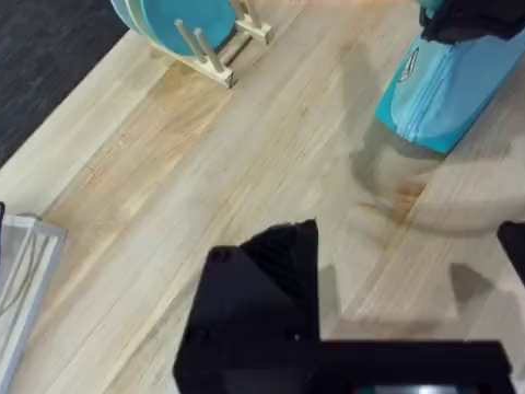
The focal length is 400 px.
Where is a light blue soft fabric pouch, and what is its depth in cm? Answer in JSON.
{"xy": [447, 80], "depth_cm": 29.7}
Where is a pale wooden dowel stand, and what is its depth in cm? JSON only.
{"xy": [209, 61], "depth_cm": 42.7}
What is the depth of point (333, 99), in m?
0.414
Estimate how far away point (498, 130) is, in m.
0.375
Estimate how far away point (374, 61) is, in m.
0.422
